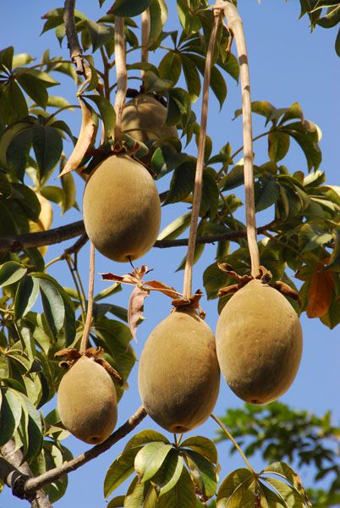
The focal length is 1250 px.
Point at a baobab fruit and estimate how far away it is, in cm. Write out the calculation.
Position in the image: (259, 343)
Endpoints: (256, 279), (260, 403)
Span in pixels = √((260 - 256)² + (403 - 279)²) = 124 px
Real span ≈ 15.2 cm
Distance = focal length · real span / span in pixels = 1250 · 15.2 / 124 = 153.2 cm
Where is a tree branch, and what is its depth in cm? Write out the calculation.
Position in the image: (85, 455)
Endpoints: (24, 493), (146, 413)
Span in pixels = √((146 - 24)² + (493 - 413)²) = 146 px
Real span ≈ 22.0 cm
Distance = focal length · real span / span in pixels = 1250 · 22.0 / 146 = 188.4 cm
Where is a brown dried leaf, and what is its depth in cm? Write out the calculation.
Position in the image: (82, 137)
Endpoints: (66, 173), (91, 108)
Span in pixels = √((91 - 66)² + (173 - 108)²) = 70 px
Real span ≈ 9.9 cm
Distance = focal length · real span / span in pixels = 1250 · 9.9 / 70 = 176.8 cm
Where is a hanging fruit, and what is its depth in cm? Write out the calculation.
Position in the image: (121, 208)
Endpoints: (117, 155), (126, 261)
Span in pixels = √((126 - 117)² + (261 - 155)²) = 106 px
Real span ≈ 14.2 cm
Distance = focal length · real span / span in pixels = 1250 · 14.2 / 106 = 167.5 cm
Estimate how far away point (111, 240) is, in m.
1.670
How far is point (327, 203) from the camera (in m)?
2.495
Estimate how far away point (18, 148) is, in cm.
216.4
